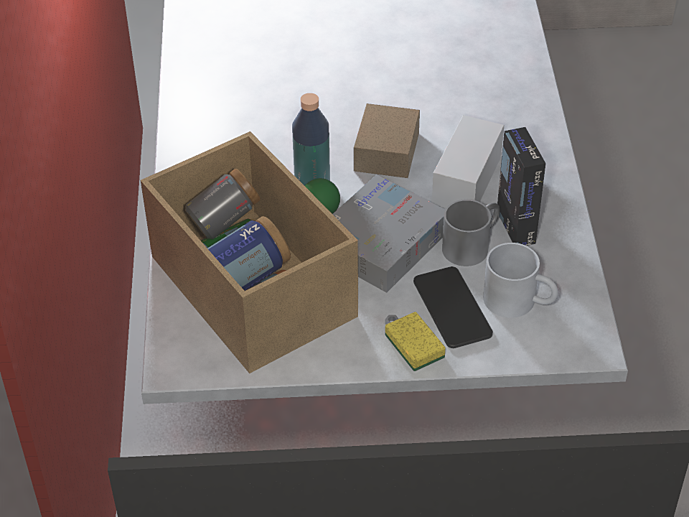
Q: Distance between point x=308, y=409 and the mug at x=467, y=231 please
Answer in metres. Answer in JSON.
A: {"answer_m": 1.12}
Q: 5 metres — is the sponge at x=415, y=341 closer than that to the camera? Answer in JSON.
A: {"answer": true}
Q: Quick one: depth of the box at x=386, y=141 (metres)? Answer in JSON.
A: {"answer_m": 2.42}
